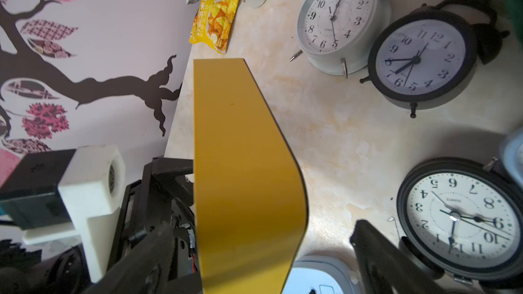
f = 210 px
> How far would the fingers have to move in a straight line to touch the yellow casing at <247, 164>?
1.4 in.
